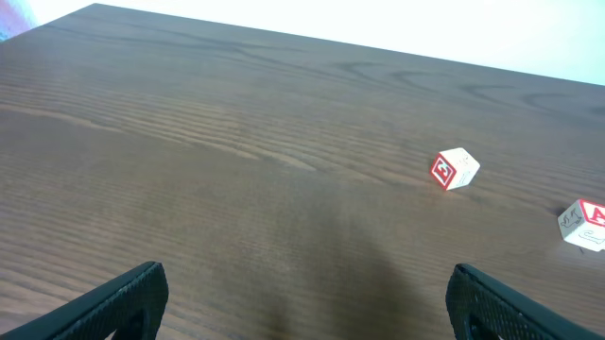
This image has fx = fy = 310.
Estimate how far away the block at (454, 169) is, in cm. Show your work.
Actual span ≈ 4.4 cm
Edges: (438, 153), (468, 183)
Span in the image = sqrt((468 - 438)^2 + (183 - 153)^2) = 42 px
Depth = focal length * actual span / span in the image = 310 * 4.4 / 42 = 32.5 cm
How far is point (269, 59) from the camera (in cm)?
49.6
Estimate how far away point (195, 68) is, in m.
0.455
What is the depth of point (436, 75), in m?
0.502
